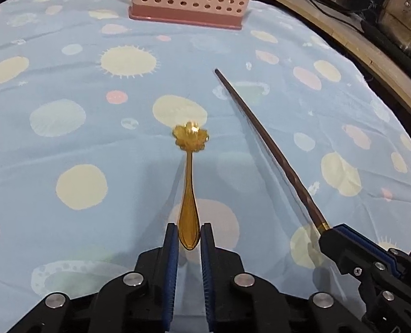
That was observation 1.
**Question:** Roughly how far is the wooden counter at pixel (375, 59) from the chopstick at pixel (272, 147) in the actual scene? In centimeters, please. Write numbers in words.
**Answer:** Forty-eight centimetres.

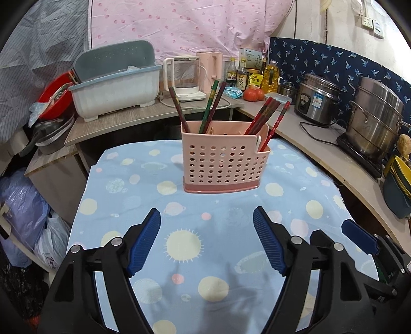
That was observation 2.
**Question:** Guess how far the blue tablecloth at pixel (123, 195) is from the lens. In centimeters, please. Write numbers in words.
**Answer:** Thirty-three centimetres.

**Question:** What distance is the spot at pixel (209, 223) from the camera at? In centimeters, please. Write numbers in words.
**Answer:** Twenty-nine centimetres.

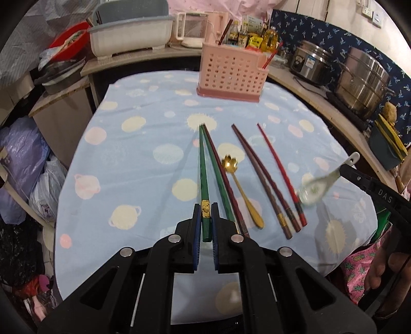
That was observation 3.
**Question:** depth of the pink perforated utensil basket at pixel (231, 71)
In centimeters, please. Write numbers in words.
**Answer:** Thirty-five centimetres.

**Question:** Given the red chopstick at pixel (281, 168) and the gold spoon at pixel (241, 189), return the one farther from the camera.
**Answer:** The red chopstick.

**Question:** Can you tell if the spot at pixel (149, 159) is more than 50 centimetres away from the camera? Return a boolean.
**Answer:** False

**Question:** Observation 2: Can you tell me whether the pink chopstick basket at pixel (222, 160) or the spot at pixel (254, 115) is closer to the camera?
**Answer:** The pink chopstick basket at pixel (222, 160).

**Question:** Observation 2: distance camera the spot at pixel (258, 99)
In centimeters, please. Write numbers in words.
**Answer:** Eighty-eight centimetres.

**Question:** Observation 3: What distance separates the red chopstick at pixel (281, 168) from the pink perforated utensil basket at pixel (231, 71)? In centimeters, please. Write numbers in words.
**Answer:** Twenty-seven centimetres.

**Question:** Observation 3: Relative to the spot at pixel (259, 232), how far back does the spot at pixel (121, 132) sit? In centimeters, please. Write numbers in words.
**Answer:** Eight centimetres.

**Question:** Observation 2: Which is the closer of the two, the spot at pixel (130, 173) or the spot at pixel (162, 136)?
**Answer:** The spot at pixel (130, 173).

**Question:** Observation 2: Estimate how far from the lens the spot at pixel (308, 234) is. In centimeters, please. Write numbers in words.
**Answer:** Twenty-seven centimetres.

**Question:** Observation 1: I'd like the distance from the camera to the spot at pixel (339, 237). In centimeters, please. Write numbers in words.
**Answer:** Fourteen centimetres.

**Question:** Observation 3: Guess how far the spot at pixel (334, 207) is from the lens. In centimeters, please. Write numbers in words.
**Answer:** Twenty-two centimetres.

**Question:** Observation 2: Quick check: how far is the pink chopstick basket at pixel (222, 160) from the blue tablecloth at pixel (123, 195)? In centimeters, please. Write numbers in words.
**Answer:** Twenty-four centimetres.

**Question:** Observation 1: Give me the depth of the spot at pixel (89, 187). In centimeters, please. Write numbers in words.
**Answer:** Sixteen centimetres.

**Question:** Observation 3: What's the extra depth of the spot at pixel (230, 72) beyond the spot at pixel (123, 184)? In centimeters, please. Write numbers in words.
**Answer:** Fifteen centimetres.

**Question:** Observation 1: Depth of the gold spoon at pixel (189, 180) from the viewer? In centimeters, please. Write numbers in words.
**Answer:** Eighteen centimetres.

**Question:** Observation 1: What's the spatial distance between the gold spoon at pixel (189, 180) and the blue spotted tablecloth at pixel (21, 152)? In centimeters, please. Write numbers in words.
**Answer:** Thirteen centimetres.

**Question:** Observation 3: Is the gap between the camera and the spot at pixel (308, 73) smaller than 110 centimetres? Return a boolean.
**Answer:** True

